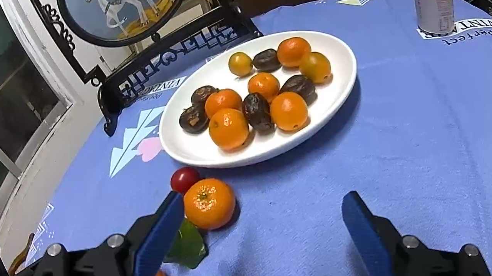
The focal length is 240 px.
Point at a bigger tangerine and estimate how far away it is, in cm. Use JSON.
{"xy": [209, 200], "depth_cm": 18.0}
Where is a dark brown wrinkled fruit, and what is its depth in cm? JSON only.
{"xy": [256, 110], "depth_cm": 22.3}
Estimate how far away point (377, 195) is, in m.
0.16
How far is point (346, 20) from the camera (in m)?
0.38
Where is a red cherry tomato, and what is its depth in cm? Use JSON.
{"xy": [184, 178], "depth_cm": 22.1}
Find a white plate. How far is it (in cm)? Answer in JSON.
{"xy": [196, 150], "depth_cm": 26.3}
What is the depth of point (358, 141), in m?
0.20
